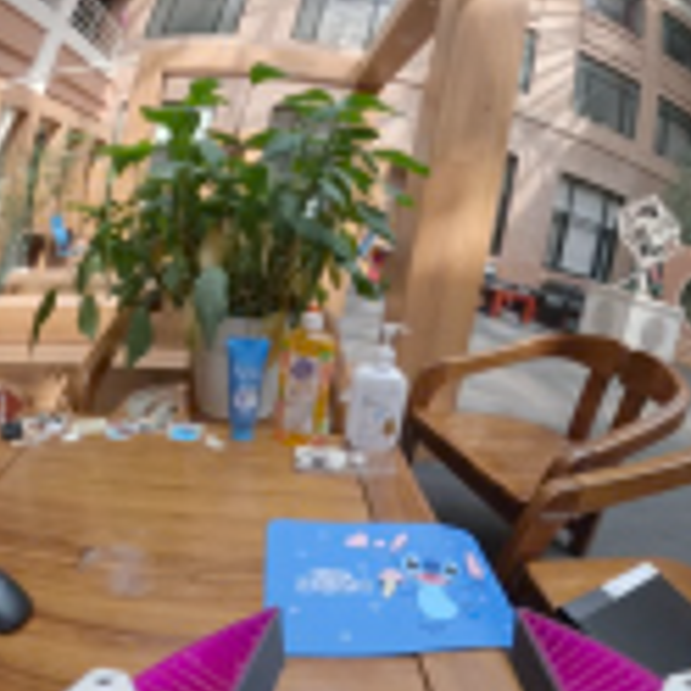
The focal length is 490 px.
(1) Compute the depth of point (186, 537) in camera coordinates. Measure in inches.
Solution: About 18.9 inches.
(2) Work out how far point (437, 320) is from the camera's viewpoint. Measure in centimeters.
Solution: Maybe 186.8 centimeters.
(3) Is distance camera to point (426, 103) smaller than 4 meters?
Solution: yes
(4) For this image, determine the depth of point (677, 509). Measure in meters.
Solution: Around 1.817 meters.
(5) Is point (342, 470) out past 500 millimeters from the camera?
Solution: yes
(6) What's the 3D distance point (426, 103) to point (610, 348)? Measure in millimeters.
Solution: They're about 1191 millimeters apart.
